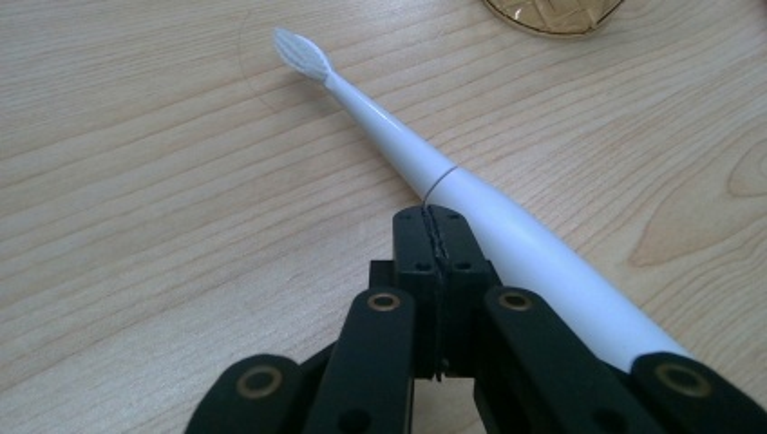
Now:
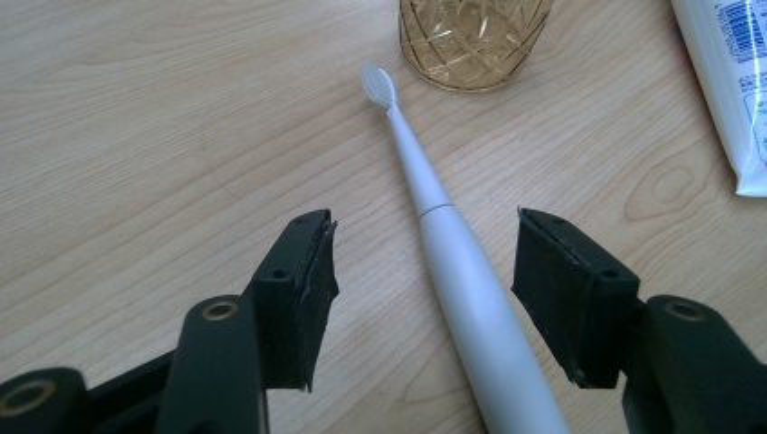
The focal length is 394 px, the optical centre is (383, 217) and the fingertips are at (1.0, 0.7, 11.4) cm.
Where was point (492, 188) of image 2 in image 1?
[576, 140]
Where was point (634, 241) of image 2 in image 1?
[739, 218]
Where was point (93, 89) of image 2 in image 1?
out of view
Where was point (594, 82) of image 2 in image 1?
[688, 47]
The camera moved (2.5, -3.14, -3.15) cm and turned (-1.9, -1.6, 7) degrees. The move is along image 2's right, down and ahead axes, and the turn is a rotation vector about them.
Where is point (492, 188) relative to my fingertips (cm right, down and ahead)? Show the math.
In image 1: (576, 140)
Lens distortion: small
Without the rotation = (576, 140) rotated by (1.9, 1.6, -7) degrees = (580, 101)
Parallax in x = 580 - 492 = 88 px
Pixels from centre = 580 - 383 = 197 px
Depth = (focal length * move right - pixels from centre * move ahead) / parallax = (394 * 2.5 - 197 * (-3.15)) / 88 = (985 - (-620.55)) / 88 = 1605.55 / 88 = 18.2 cm
Right of the camera = (x - centre x) * depth / focal length = (492 - 383) * 18.2 / 394 = 5.0 cm
Down from the camera = (y - centre y) * depth / focal length = (188 - 217) * 18.2 / 394 = -1.3 cm
Offset = (right, down, depth) - fingertips = (5.0, -1.3, 18.2) - (1.0, 0.7, 11.4) = (4.0, -2.0, 6.8) cm
Would closing now pinch that exact spot? no
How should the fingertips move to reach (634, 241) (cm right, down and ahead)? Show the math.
In image 1: (739, 218)
Lens distortion: small
Without the rotation = (739, 218) rotated by (1.9, 1.6, -7) degrees = (757, 159)
Parallax in x = 757 - 634 = 123 px
Pixels from centre = 757 - 383 = 374 px
Depth = (focal length * move right - pixels from centre * move ahead) / parallax = (394 * 2.5 - 374 * (-3.15)) / 123 = (985 - (-1178.1)) / 123 = 2163.1 / 123 = 17.6 cm
Right of the camera = (x - centre x) * depth / focal length = (634 - 383) * 17.6 / 394 = 11.2 cm
Down from the camera = (y - centre y) * depth / focal length = (241 - 217) * 17.6 / 394 = 1.1 cm
Offset = (right, down, depth) - fingertips = (11.2, 1.1, 17.6) - (1.0, 0.7, 11.4) = (10.2, 0.4, 6.2) cm
Would closing now pinch that exact spot? no
